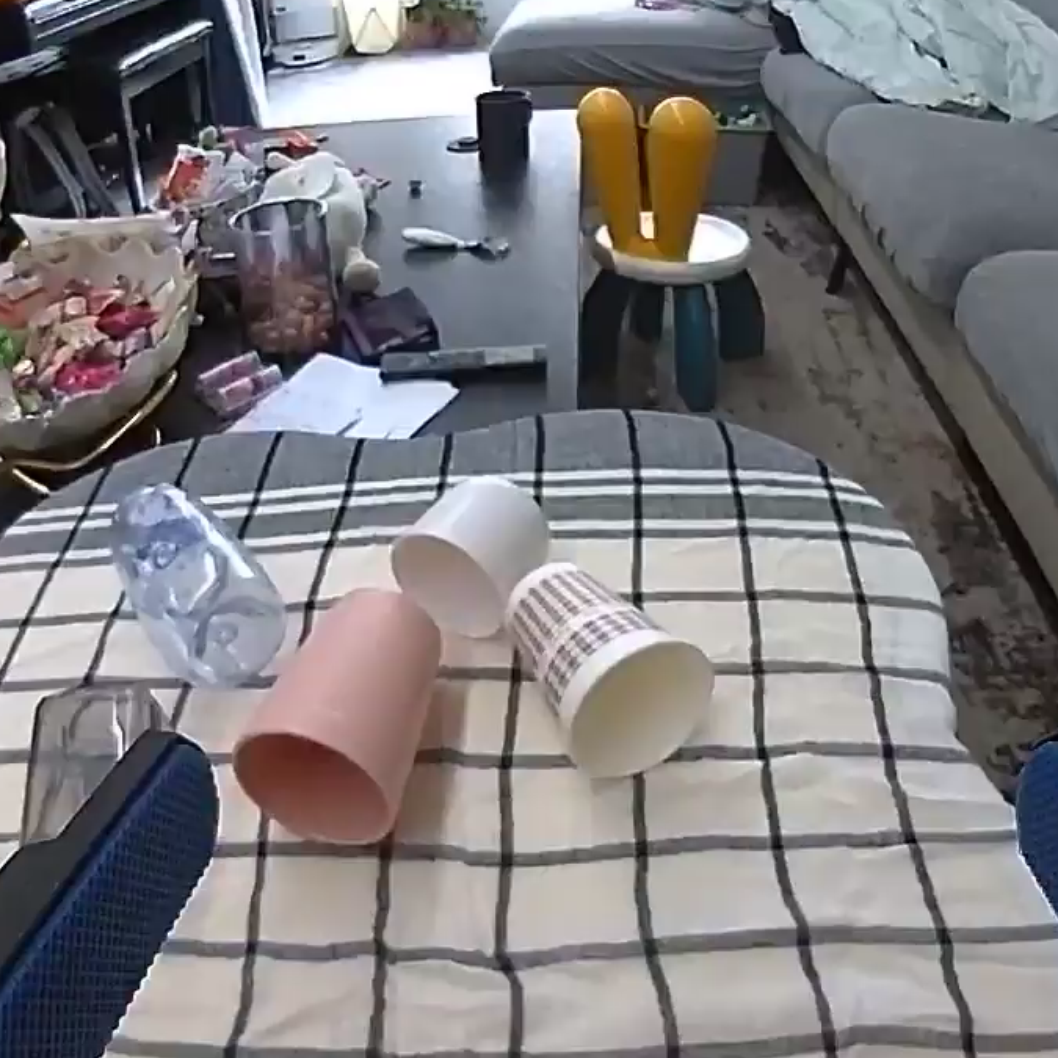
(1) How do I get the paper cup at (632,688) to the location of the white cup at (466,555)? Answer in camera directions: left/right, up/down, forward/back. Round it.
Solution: left by 3 inches, then up by 2 inches, then forward by 2 inches
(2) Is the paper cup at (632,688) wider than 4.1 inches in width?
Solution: no
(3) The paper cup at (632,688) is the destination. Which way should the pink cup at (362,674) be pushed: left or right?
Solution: right
